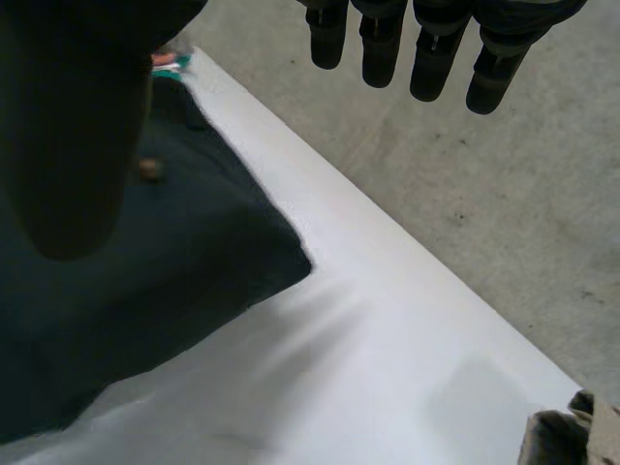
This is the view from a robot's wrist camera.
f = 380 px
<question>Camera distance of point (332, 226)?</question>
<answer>Approximately 47.6 centimetres.</answer>
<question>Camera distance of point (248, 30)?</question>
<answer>Approximately 76.5 centimetres.</answer>
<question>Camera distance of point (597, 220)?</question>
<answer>Approximately 52.1 centimetres.</answer>
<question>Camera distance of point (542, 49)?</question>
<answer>Approximately 52.7 centimetres.</answer>
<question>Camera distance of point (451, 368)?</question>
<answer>Approximately 37.1 centimetres.</answer>
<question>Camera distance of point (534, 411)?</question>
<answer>Approximately 40.3 centimetres.</answer>
